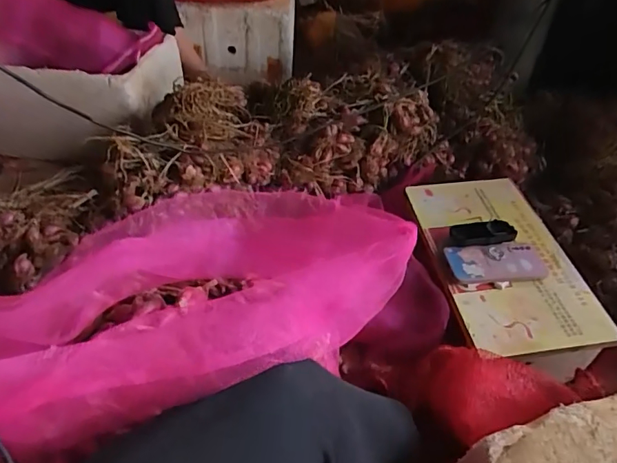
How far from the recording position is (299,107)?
1047mm

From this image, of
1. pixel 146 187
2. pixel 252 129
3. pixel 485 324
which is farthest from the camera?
pixel 252 129

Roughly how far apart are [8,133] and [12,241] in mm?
523

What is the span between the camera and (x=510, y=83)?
133.7 cm

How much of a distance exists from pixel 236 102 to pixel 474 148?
0.575 meters

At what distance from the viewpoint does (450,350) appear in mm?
743

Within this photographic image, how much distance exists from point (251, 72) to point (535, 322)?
118.6 centimetres

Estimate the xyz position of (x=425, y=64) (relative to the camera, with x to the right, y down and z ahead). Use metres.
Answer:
(0.320, -0.458, 1.299)

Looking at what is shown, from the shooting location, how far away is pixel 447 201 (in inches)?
37.58

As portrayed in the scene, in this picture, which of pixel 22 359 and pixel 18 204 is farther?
pixel 18 204

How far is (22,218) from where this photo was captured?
0.954m

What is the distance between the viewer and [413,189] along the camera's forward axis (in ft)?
3.267

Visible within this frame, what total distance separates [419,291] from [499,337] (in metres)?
0.140

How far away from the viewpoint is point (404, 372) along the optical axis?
2.559 feet

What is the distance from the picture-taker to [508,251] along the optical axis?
84.8 cm

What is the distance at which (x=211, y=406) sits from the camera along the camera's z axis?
0.356 m

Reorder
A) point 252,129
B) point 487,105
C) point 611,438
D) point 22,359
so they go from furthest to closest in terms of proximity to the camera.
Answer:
point 487,105
point 252,129
point 611,438
point 22,359

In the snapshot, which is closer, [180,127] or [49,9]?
[180,127]

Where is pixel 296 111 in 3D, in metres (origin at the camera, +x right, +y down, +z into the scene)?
(-0.027, -0.266, 1.045)

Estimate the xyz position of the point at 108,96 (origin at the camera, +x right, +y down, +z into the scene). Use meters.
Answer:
(-0.495, -0.334, 1.158)

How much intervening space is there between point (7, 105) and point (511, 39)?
1332 millimetres

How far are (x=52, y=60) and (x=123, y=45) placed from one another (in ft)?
0.584

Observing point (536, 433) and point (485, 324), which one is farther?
point (485, 324)
